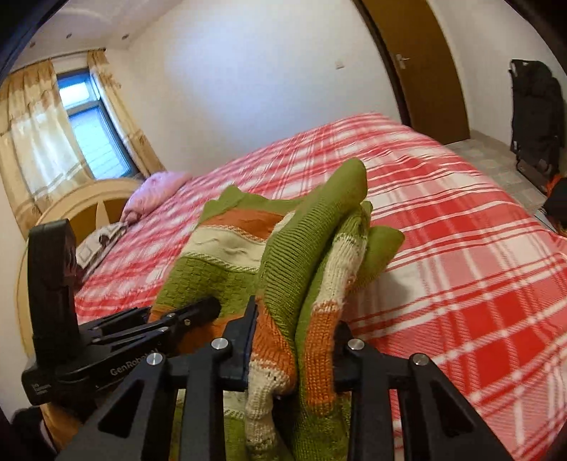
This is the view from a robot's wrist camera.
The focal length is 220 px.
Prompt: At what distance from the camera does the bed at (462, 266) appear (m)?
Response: ~0.158 m.

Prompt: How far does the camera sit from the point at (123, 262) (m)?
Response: ~0.676 m.

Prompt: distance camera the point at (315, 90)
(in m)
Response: ~1.773 m.

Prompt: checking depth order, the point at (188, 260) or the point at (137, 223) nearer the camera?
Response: The point at (188, 260).

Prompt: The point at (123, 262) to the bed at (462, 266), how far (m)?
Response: ~0.951 m.

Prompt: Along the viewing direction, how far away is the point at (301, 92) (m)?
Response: ~1.804 m.

